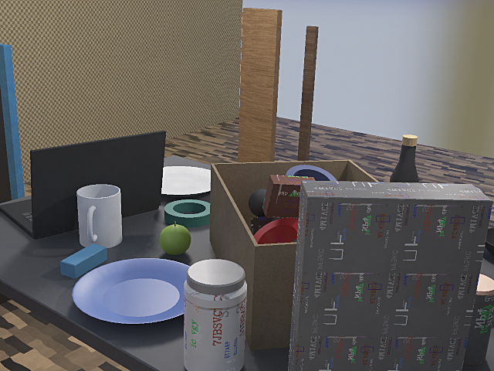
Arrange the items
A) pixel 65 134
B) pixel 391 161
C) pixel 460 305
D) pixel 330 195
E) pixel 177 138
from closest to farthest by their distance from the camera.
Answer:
pixel 330 195, pixel 460 305, pixel 65 134, pixel 391 161, pixel 177 138

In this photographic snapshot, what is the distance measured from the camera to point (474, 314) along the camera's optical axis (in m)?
0.820

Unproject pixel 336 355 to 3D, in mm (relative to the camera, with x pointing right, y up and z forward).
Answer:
(110, -210, 720)

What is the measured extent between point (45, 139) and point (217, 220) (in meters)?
3.487

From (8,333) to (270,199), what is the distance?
1.841 m

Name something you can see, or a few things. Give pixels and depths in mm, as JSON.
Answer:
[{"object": "laptop", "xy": [86, 168], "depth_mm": 1217}]

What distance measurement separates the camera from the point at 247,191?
3.974ft

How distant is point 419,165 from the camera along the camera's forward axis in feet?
16.458

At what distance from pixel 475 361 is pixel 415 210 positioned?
324 millimetres

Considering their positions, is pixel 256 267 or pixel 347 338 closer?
pixel 347 338

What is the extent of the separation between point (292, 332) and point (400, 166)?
578 millimetres

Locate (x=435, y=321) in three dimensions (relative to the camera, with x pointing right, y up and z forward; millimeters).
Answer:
(230, -165, 709)

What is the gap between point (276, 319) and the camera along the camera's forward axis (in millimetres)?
858

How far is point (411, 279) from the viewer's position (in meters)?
0.689

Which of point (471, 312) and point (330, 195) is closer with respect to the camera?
point (330, 195)

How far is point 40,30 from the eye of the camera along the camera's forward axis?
405.9cm

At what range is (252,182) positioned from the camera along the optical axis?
1207 mm

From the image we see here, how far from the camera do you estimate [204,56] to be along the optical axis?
578.8 centimetres
